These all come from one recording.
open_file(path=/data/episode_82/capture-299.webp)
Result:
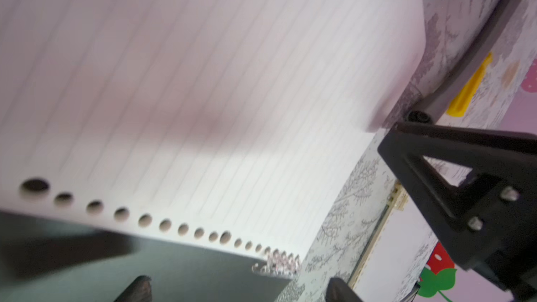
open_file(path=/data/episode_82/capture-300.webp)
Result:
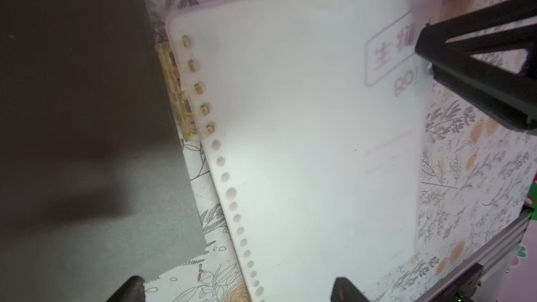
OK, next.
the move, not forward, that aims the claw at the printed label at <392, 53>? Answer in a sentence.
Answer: Slide 108 mm to the right and 68 mm up.
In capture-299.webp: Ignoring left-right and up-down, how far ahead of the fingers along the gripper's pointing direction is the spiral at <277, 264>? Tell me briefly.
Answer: Roughly 57 mm.
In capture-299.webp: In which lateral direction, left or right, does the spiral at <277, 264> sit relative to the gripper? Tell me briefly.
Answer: Right.
